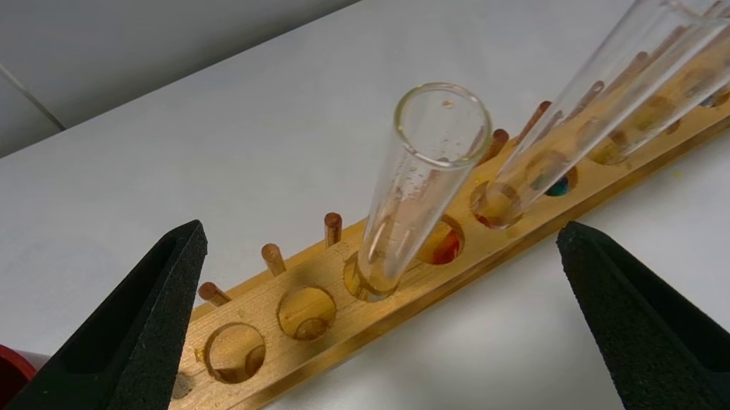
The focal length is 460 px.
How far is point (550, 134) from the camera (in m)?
0.140
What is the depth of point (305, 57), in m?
0.315
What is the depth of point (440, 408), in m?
0.245
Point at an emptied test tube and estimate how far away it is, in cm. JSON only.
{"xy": [664, 29], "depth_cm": 9.6}
